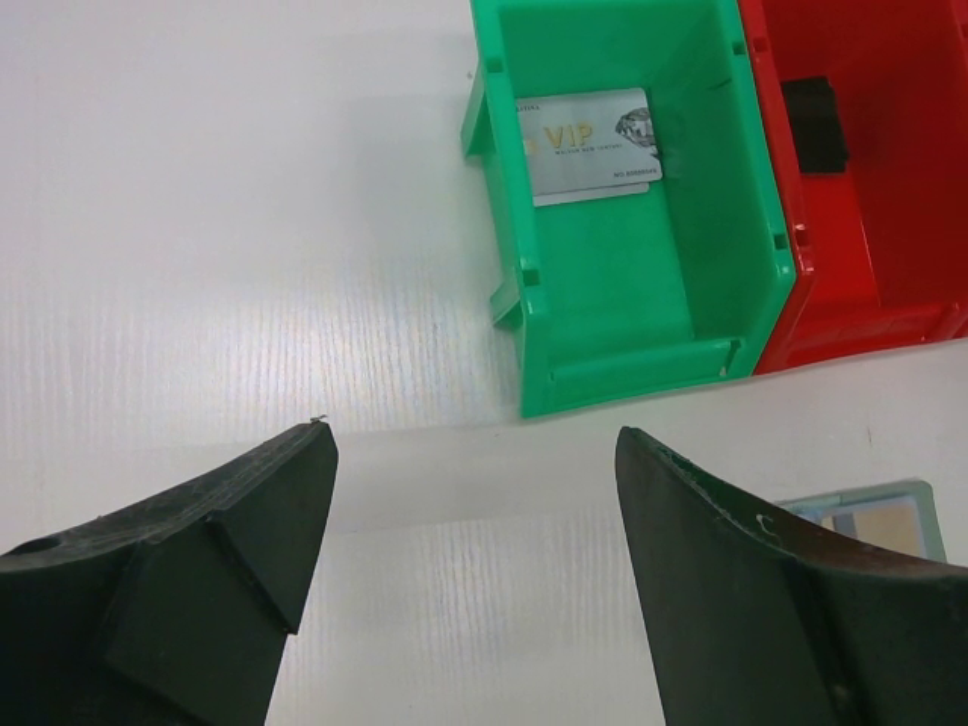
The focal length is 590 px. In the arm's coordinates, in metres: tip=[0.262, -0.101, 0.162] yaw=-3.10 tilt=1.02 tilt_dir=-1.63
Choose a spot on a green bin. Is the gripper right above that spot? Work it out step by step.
Green bin: at (654, 291)
Spot straight below the gripper: (436, 435)
Offset right in the picture ≈ 0.117 m
Offset up in the picture ≈ 0.079 m
Picture right, in the arm's axes = (cos(yaw), sin(yaw)) = (cos(-3.10), sin(-3.10)) = (-0.999, -0.042)
Picture up, in the arm's axes = (-sin(yaw), cos(yaw)) = (0.042, -0.999)
Move = offset right · picture right + offset up · picture up = 0.117 · (-0.999, -0.042) + 0.079 · (0.042, -0.999) = (-0.114, -0.084) m
New position = tip + move = (0.262, -0.101) + (-0.114, -0.084) = (0.148, -0.185) m
Distance to move = √((-0.114)² + (-0.084)²) = 0.142 m
Lined up (within 0.02 m)? 0.142 ≥ 0.02, so no
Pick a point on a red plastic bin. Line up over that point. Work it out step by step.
Red plastic bin: at (879, 230)
Spot straight below the gripper: (436, 435)
Offset right in the picture ≈ 0.250 m
Offset up in the picture ≈ 0.118 m
Picture right, in the arm's axes = (cos(yaw), sin(yaw)) = (cos(-3.10), sin(-3.10)) = (-0.999, -0.042)
Picture up, in the arm's axes = (-sin(yaw), cos(yaw)) = (0.042, -0.999)
Move = offset right · picture right + offset up · picture up = 0.250 · (-0.999, -0.042) + 0.118 · (0.042, -0.999) = (-0.245, -0.128) m
New position = tip + move = (0.262, -0.101) + (-0.245, -0.128) = (0.017, -0.229) m
Distance to move = √((-0.245)² + (-0.128)²) = 0.276 m
Lined up before moving (within 0.02 m)? 0.276 ≥ 0.02, so no
